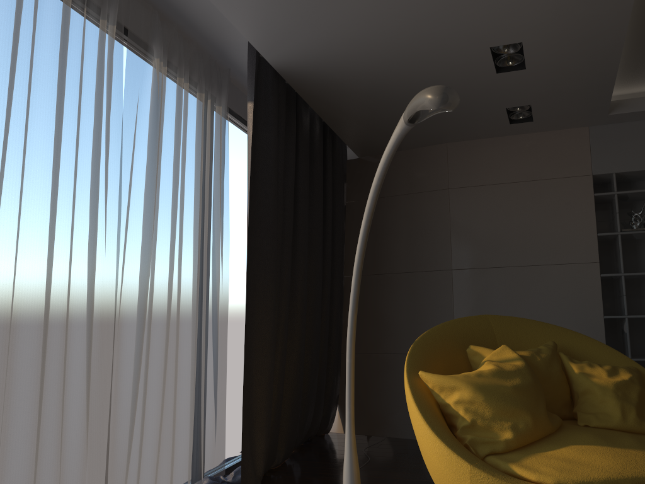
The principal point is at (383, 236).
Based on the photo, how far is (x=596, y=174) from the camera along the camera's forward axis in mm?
4403

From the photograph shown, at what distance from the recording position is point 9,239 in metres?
2.06

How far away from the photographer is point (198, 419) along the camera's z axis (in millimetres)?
3251

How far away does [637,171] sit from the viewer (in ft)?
14.2

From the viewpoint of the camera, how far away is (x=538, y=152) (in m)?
4.57

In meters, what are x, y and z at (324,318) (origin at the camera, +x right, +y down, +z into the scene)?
(-0.48, 0.67, 4.53)

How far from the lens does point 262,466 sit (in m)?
3.13

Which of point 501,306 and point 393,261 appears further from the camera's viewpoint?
point 393,261

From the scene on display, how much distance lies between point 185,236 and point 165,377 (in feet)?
2.70

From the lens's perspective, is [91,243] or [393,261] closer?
[91,243]

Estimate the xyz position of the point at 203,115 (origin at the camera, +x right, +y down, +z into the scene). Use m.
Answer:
(-1.11, -0.75, 3.41)

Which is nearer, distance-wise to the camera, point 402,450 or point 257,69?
point 257,69

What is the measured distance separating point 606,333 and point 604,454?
8.04 ft

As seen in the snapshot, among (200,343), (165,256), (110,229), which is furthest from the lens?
(200,343)

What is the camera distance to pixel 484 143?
4712mm

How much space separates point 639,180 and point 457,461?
3356 millimetres

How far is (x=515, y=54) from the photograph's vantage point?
3.30 metres

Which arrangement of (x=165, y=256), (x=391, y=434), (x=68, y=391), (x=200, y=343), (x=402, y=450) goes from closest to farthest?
(x=68, y=391) < (x=165, y=256) < (x=200, y=343) < (x=402, y=450) < (x=391, y=434)

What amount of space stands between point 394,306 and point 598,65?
2524mm

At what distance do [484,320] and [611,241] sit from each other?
1.99 meters

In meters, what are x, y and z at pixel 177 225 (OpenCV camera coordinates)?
(-1.17, -0.06, 3.15)

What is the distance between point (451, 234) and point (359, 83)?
5.39 feet

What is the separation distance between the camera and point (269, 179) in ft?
11.4
